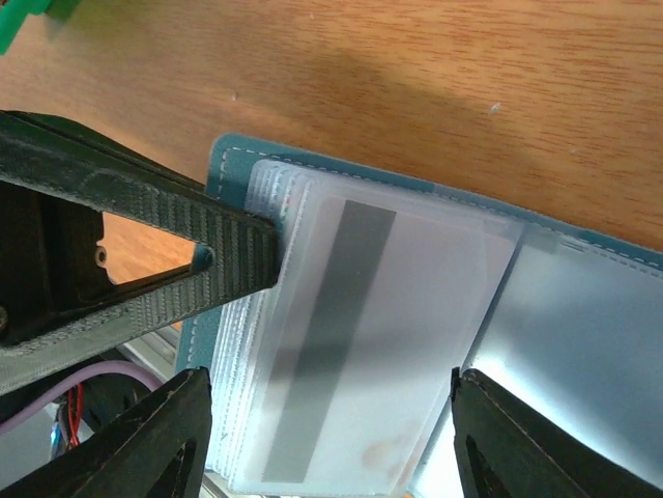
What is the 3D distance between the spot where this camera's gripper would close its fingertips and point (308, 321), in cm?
1.8

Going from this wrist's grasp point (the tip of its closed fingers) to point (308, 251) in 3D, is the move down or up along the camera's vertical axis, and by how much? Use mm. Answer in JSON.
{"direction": "up", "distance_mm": 33}

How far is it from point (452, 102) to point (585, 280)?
2.42 inches

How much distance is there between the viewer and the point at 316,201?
92 millimetres

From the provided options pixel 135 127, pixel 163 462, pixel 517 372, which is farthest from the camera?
pixel 135 127

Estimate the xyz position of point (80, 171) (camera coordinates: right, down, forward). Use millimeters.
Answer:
(-51, -15, 83)

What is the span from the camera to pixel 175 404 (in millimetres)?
77

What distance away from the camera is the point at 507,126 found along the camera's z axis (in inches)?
4.42

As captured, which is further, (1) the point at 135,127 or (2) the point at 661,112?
(1) the point at 135,127

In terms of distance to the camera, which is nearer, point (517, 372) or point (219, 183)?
point (219, 183)

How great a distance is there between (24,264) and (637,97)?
0.151 m

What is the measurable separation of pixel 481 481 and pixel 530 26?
0.359 ft

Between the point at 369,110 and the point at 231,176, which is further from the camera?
the point at 369,110

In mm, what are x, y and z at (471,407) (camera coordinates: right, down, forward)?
(30, 34, 85)

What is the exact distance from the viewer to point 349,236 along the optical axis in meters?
0.097

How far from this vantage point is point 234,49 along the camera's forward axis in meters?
0.164

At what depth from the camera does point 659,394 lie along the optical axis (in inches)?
3.93

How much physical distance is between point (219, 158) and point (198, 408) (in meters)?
0.057

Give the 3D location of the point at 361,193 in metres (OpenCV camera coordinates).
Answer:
(0.007, -0.012, 0.094)

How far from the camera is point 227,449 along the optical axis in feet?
0.380

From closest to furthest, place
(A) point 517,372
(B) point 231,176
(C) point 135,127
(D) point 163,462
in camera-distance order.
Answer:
(D) point 163,462, (B) point 231,176, (A) point 517,372, (C) point 135,127

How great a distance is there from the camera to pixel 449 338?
11.4 cm

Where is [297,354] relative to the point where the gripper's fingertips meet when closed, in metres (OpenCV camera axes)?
(-0.009, -0.006, 0.010)

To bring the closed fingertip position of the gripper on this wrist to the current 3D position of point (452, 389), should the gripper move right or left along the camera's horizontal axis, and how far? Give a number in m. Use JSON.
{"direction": "right", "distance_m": 0.036}

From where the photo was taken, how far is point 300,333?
0.341ft

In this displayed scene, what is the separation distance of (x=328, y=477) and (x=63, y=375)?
0.762ft

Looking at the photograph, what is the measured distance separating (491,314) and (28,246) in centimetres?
12.4
